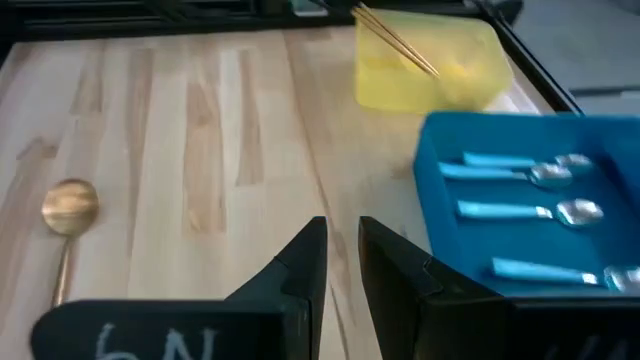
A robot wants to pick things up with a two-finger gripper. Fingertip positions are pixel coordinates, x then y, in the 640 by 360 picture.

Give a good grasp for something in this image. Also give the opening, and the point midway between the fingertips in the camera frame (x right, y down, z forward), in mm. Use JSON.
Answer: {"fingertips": [[60, 249], [88, 172]], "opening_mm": 84, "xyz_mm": [-234, 30, 310]}

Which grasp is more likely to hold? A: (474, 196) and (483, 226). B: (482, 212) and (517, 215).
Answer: A

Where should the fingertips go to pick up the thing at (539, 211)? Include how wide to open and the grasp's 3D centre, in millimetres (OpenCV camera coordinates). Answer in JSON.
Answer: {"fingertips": [[497, 199], [505, 229]], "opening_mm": 35, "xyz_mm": [195, 39, 345]}

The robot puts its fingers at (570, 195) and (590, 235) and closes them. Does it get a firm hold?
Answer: Yes

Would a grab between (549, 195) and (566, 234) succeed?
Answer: No

